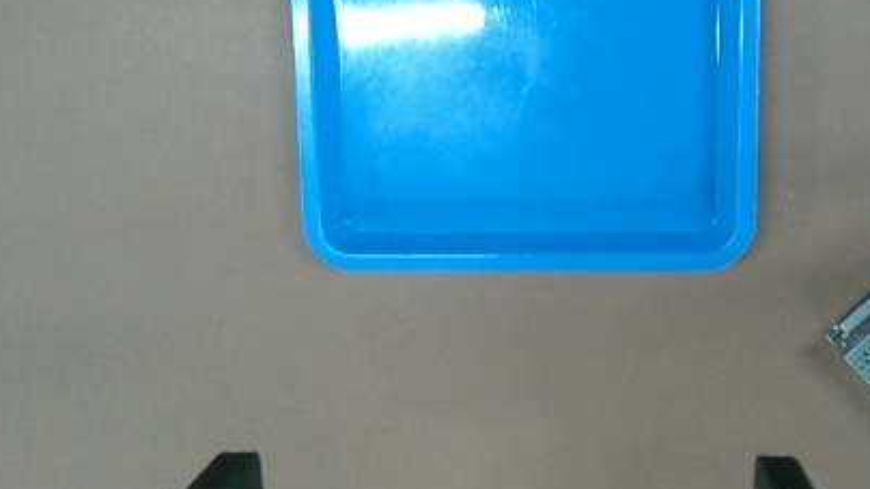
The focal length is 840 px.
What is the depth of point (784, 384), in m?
0.650
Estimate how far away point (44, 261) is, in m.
0.657
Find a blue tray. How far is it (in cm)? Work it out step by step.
Pixel: (526, 78)
Endpoints: (298, 85), (756, 85)
Apparent span = 756 − 298 = 458 px
Real span ≈ 32.9 cm
Depth = focal length × real span ÷ apparent span = 840 × 32.9 ÷ 458 = 60.3 cm
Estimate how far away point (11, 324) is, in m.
0.665
